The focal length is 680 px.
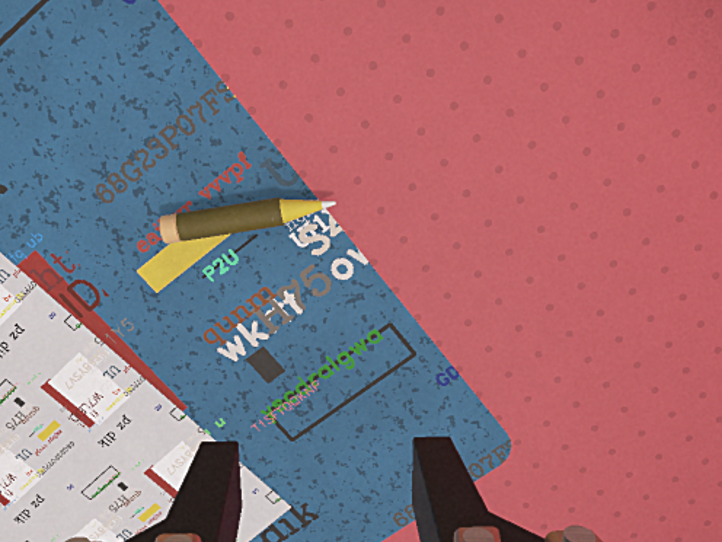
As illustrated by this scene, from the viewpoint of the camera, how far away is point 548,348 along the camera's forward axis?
1.425 ft

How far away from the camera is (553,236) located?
411 millimetres

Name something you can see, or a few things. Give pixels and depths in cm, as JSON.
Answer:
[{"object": "marker", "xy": [235, 219], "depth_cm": 38.0}]

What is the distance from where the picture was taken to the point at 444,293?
0.419m

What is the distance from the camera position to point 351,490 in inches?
18.10

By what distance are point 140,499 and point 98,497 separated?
0.029 meters

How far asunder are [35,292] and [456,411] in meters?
0.275

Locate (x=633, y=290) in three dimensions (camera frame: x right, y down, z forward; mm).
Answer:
(167, 12, 425)

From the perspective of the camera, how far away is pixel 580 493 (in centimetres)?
46.9

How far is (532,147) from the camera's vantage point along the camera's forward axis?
1.292ft

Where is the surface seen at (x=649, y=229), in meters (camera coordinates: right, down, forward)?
(0.172, -0.025, 0.413)

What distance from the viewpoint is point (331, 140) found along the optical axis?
0.386 meters

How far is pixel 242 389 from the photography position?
17.01 inches
